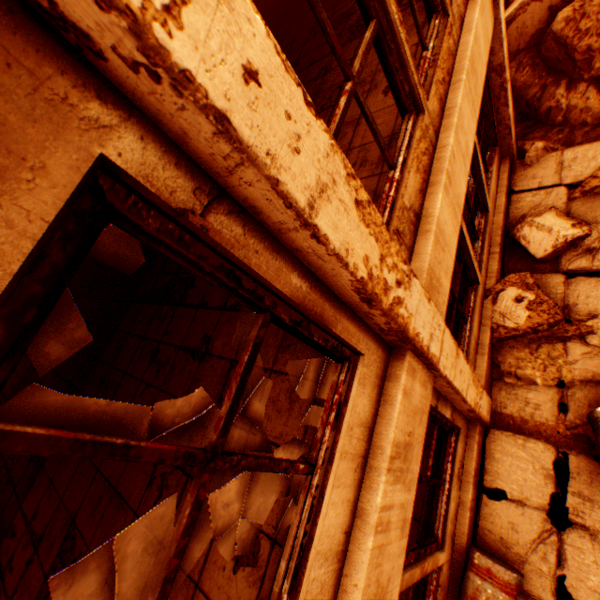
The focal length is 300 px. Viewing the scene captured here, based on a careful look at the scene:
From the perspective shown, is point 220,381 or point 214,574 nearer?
point 214,574

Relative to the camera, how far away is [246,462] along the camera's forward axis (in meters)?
1.25

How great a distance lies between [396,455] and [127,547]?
278cm

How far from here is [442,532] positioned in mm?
3547

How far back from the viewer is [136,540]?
2816mm

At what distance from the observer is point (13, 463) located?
5.28 meters

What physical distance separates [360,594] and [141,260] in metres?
6.34

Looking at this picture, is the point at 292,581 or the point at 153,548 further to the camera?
the point at 153,548

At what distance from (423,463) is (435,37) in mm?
5118

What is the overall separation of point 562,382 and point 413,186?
13.0 feet

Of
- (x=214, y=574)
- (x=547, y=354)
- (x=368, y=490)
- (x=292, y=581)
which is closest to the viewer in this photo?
(x=292, y=581)

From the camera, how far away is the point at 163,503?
283 cm

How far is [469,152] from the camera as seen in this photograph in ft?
10.7

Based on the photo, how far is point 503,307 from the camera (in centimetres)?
473

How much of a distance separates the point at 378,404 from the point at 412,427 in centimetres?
41

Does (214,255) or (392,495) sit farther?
(392,495)

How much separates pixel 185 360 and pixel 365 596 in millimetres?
2832

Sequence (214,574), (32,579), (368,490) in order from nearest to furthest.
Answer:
(368,490) → (214,574) → (32,579)

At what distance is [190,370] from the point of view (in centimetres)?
352

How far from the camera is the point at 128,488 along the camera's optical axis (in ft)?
10.5

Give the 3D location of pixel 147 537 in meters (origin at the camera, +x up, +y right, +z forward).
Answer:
(-2.18, -1.40, 2.75)

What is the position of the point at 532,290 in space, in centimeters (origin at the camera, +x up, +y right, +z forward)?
(15, 359, 464)

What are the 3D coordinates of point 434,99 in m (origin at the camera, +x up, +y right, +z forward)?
(1.80, 1.21, 2.70)
